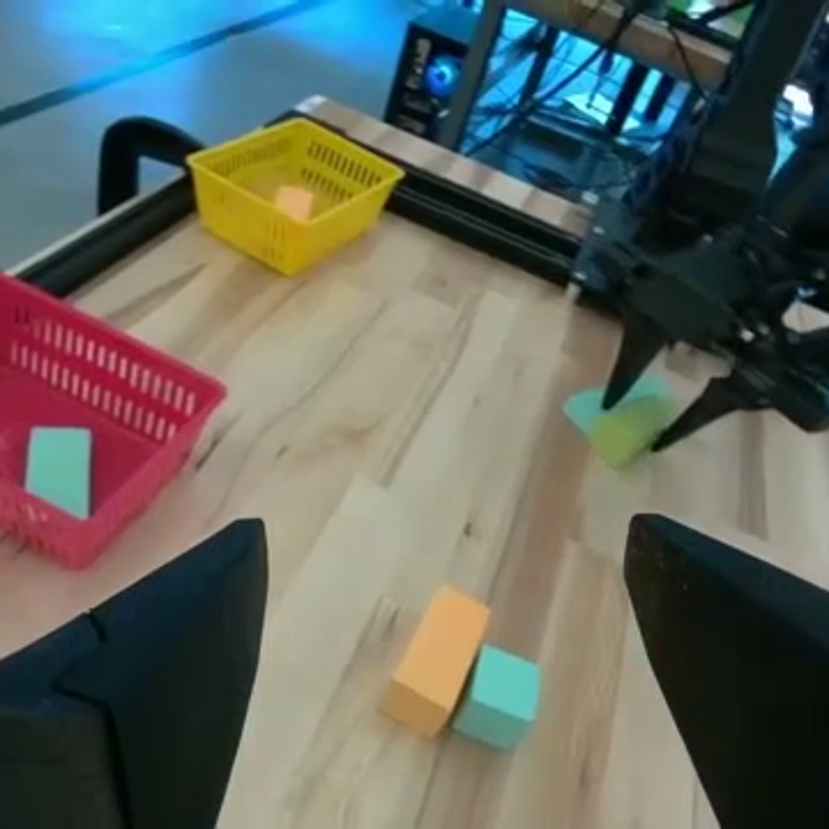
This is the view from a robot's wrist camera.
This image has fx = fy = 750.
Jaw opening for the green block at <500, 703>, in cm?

3.2cm

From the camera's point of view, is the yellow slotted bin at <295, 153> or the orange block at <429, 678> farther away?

the yellow slotted bin

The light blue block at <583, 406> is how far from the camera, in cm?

53.1cm

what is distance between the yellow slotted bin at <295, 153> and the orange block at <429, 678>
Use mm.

494mm

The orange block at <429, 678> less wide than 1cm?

no

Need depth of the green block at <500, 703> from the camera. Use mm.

327mm

